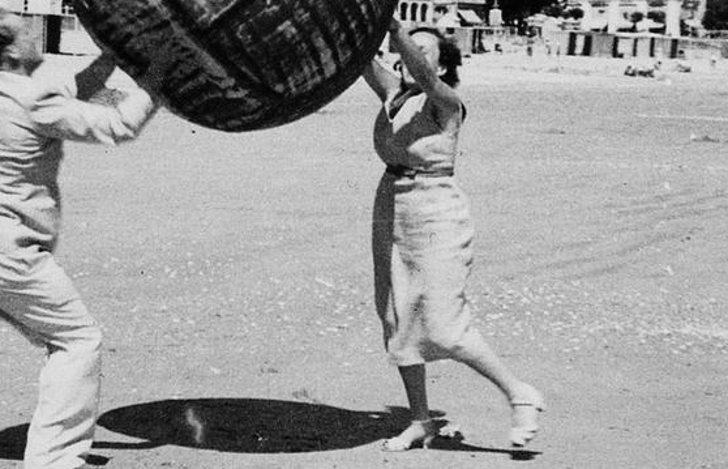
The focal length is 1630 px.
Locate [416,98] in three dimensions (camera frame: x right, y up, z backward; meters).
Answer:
(0.21, 0.54, -6.54)

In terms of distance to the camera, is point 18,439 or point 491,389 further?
point 491,389

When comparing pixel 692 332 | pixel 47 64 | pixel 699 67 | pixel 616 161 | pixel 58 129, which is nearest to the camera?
pixel 58 129

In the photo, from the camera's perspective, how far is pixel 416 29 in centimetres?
686

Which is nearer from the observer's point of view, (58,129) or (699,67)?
(58,129)

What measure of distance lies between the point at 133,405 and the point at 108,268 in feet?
12.4

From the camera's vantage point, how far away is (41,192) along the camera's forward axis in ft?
19.1

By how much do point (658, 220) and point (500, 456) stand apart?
8.07m

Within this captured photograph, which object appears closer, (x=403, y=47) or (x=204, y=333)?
(x=403, y=47)

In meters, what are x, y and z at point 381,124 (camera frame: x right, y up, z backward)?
(0.07, 0.44, -6.64)

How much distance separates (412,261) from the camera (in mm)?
6503

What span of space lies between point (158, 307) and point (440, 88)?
3.62 m

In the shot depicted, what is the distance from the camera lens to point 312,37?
5.62m

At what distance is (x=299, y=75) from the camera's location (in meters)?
5.67

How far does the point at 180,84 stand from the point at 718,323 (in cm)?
507

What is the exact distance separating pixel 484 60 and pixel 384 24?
183 feet

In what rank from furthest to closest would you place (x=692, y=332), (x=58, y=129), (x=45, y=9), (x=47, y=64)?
1. (x=45, y=9)
2. (x=47, y=64)
3. (x=692, y=332)
4. (x=58, y=129)

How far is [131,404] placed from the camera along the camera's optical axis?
24.0 feet

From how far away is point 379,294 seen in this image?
266 inches

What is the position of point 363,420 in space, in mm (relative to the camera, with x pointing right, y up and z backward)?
(-5, -806, -7191)

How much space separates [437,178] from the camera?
6568mm

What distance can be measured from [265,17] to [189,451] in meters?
1.89

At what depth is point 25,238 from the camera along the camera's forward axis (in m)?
5.76
